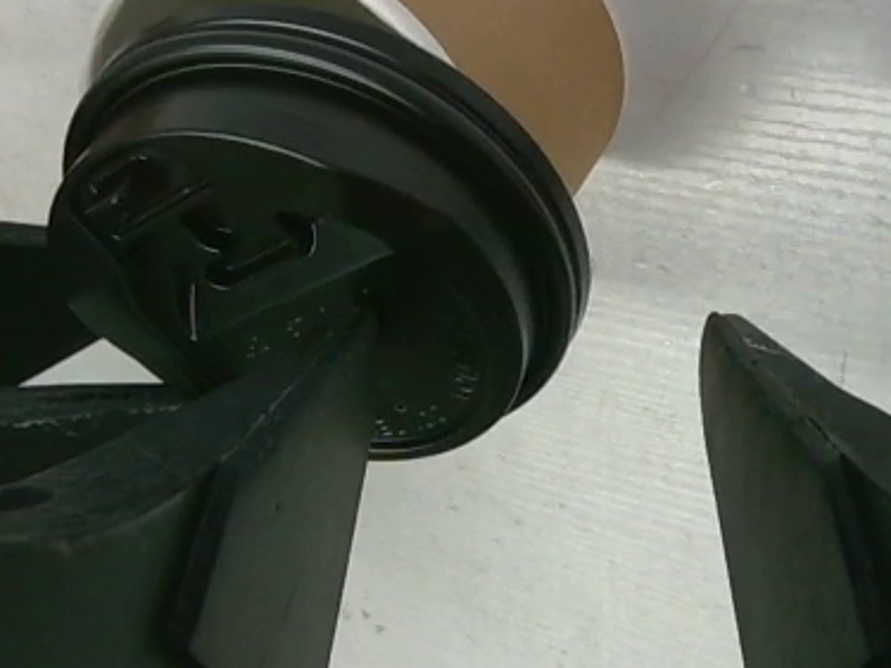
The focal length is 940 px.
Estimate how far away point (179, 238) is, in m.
0.135
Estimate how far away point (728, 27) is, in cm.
20.6
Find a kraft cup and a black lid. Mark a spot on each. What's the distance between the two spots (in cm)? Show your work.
Kraft cup: at (493, 1), depth ≈ 16.7 cm
Black lid: at (286, 169), depth ≈ 12.4 cm
Offset across the image ≈ 4.0 cm
Depth offset = 16.7 − 12.4 = 4.3 cm
Distance = √(offset across the image² + depth offset²) = √(4.0² + 4.3²) = 5.9 cm
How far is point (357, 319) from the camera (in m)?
0.136
